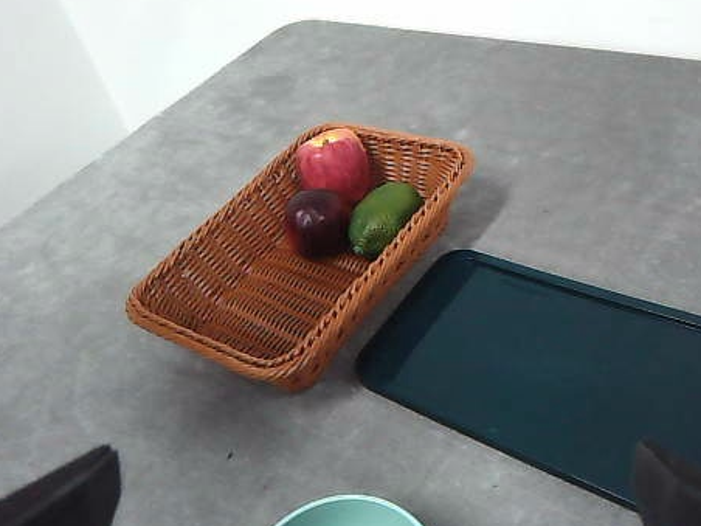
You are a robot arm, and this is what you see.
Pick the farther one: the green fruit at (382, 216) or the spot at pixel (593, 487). The green fruit at (382, 216)
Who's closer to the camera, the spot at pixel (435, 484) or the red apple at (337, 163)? The spot at pixel (435, 484)
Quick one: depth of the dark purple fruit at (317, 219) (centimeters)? Approximately 61 centimeters
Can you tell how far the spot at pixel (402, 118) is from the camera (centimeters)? Approximately 81 centimeters
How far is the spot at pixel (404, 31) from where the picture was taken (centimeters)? Approximately 97 centimeters
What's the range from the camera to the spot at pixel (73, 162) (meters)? Approximately 1.62 meters
